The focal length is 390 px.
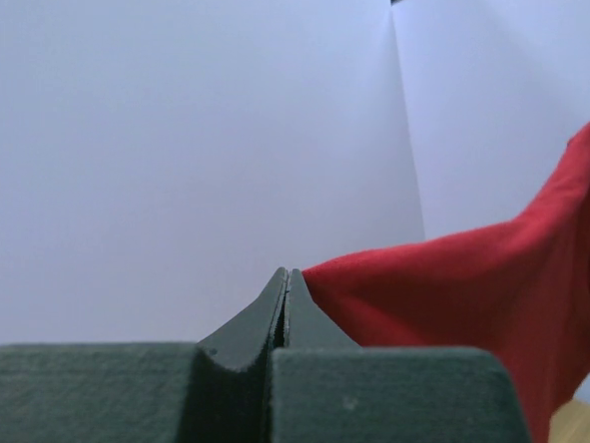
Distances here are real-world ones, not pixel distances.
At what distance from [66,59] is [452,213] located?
892 millimetres

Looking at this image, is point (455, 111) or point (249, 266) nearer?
point (249, 266)

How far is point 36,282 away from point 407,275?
0.647m

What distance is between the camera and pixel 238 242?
807 millimetres

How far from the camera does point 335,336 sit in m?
0.084

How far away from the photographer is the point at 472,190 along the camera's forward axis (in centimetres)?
94.5

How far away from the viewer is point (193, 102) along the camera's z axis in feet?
2.423

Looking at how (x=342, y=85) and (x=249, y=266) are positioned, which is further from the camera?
(x=342, y=85)

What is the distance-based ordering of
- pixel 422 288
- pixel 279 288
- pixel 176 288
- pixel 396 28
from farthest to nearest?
pixel 396 28 → pixel 176 288 → pixel 422 288 → pixel 279 288

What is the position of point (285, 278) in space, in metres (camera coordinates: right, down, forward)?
(-0.003, 0.019, 0.132)

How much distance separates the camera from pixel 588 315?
0.298m

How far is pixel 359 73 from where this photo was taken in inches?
36.89

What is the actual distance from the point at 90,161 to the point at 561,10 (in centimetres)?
86.6

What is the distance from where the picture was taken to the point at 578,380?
0.294 m

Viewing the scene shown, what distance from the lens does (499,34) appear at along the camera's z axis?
0.791 meters

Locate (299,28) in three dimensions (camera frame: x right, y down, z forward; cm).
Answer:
(0.9, -41.2, 84.3)

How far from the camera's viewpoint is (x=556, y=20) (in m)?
0.706

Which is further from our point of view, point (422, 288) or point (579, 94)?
point (579, 94)

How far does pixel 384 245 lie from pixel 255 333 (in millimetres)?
969

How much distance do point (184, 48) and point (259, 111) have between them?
0.181 m

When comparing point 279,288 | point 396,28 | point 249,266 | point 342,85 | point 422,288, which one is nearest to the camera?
point 279,288

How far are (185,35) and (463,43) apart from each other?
23.22 inches

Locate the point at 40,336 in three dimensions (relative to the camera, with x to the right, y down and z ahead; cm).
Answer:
(-40.9, 18.5, 63.1)
